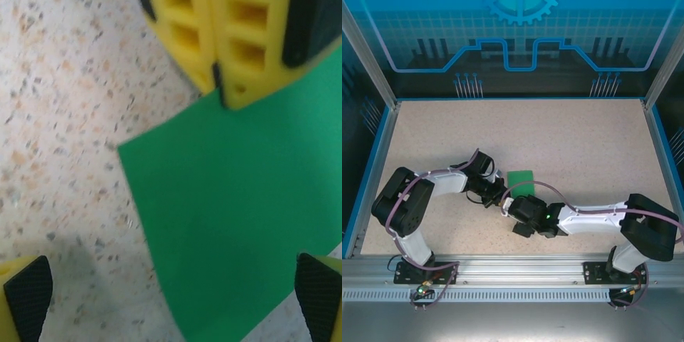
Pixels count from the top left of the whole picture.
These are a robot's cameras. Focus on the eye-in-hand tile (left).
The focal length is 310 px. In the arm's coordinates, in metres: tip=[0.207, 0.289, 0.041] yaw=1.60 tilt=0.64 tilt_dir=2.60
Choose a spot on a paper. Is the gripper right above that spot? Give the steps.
Paper: pixel (270, 193)
Where the gripper would land: (144, 248)
Offset right in the picture ≈ 0.057 m
Offset up in the picture ≈ 0.021 m
Picture right, in the arm's axes = (cos(yaw), sin(yaw)) = (cos(1.60), sin(1.60)) = (-0.029, 1.000)
Picture up, in the arm's axes = (-sin(yaw), cos(yaw)) = (-1.000, -0.029)
Move = offset right × picture right + offset up × picture up = 0.057 × (-0.029, 1.000) + 0.021 × (-1.000, -0.029) = (-0.023, 0.056) m
New position = tip + move = (0.207, 0.289) + (-0.023, 0.056) = (0.184, 0.345) m
Length of the move = √((-0.023)² + 0.056²) = 0.061 m
Lined up (within 0.02 m)? 0.061 ≥ 0.02, so no
